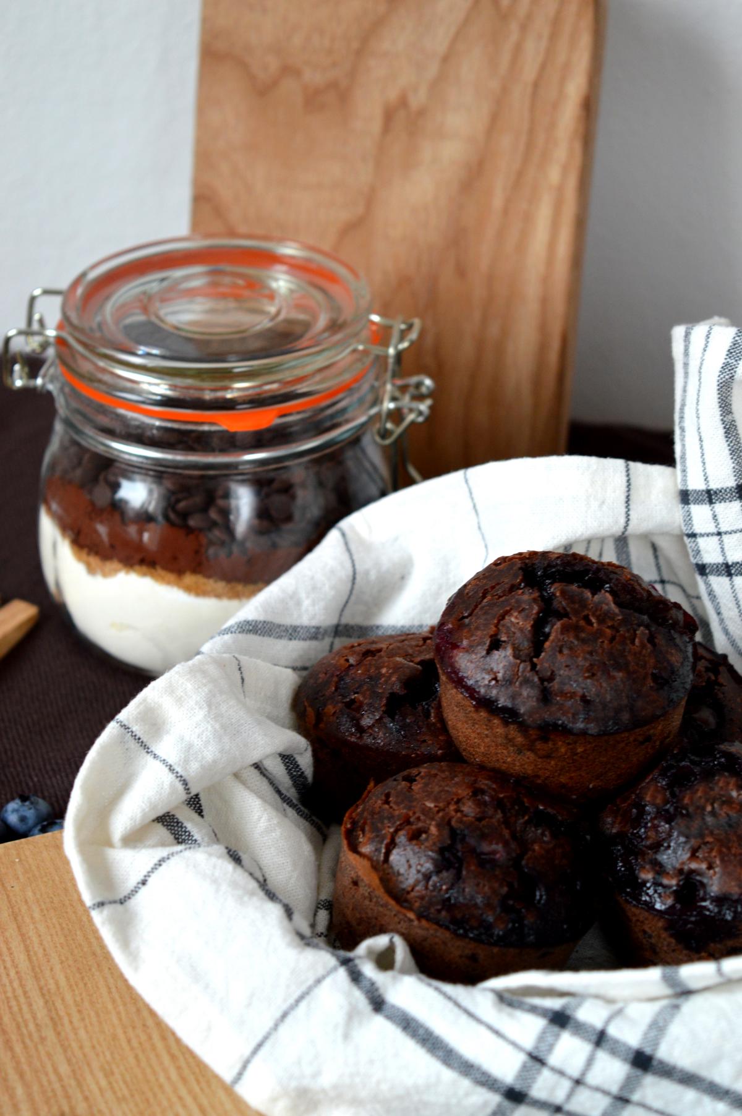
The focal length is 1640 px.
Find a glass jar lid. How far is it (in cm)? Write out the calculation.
Position in the image: (216, 309)
Edges: (62, 314), (370, 307)
Size in pixels = √((370 - 62)² + (314 - 307)²) = 308 px
Physical size ≈ 10.3 cm
Distance from the camera = focal length · physical size / size in pixels = 1640 · 10.3 / 308 = 54.8 cm
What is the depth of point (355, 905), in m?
0.415
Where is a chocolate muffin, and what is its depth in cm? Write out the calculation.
Position in the image: (564, 672)
Edges: (436, 636), (684, 703)
Size in pixels = √((684 - 436)² + (703 - 636)²) = 257 px
Physical size ≈ 6.6 cm
Distance from the camera = focal length · physical size / size in pixels = 1640 · 6.6 / 257 = 42.1 cm
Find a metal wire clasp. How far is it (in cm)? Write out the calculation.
Position in the image: (396, 387)
Edges: (397, 318), (400, 436)
Size in pixels = √((400 - 397)² + (436 - 318)²) = 118 px
Physical size ≈ 4.1 cm
Distance from the camera = focal length · physical size / size in pixels = 1640 · 4.1 / 118 = 57.0 cm
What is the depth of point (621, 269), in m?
0.667
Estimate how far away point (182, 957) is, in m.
0.402
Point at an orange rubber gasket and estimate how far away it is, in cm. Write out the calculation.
Position in the image: (216, 417)
Edges: (63, 376), (356, 383)
Size in pixels = √((356 - 63)² + (383 - 376)²) = 293 px
Physical size ≈ 9.1 cm
Distance from the camera = focal length · physical size / size in pixels = 1640 · 9.1 / 293 = 50.9 cm
